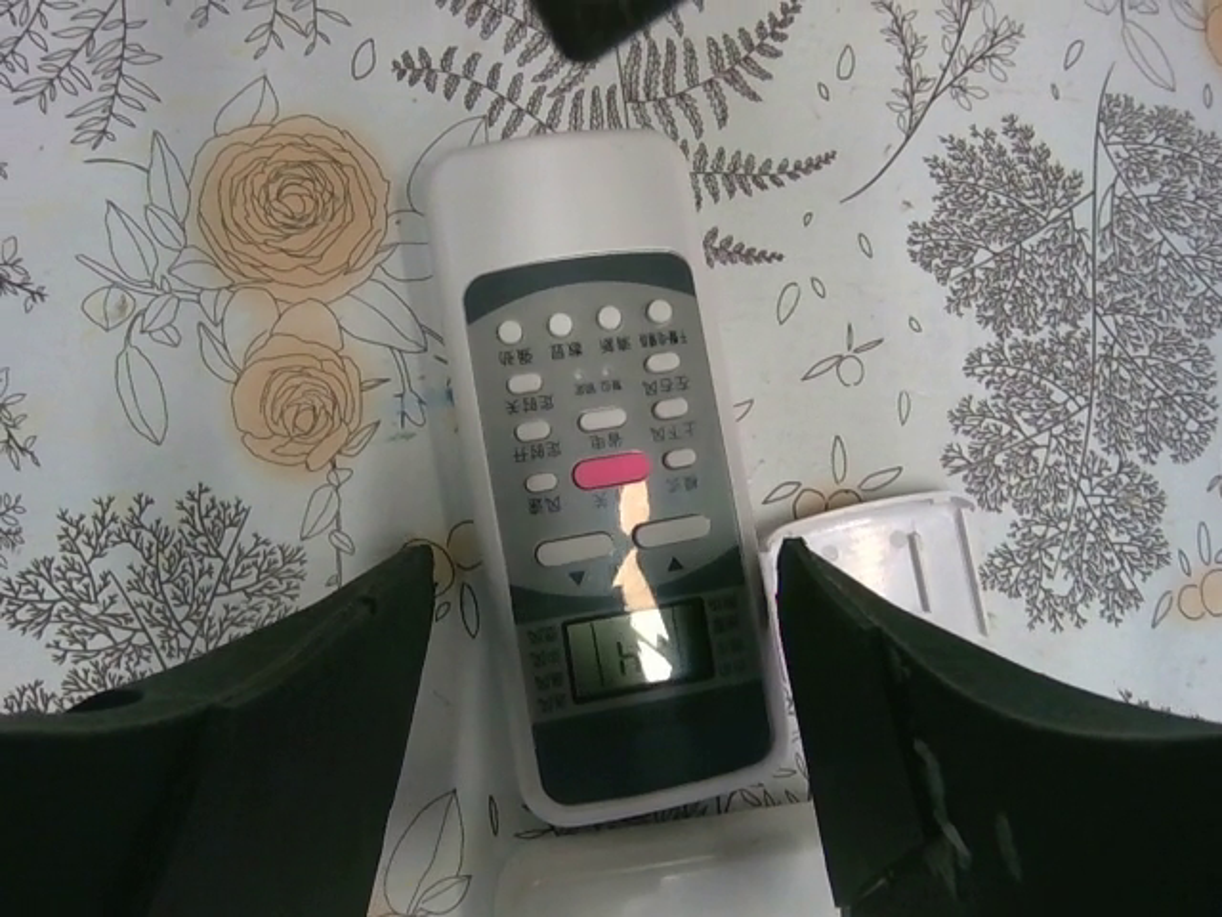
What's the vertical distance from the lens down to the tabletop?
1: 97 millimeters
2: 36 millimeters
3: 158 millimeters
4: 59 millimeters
3
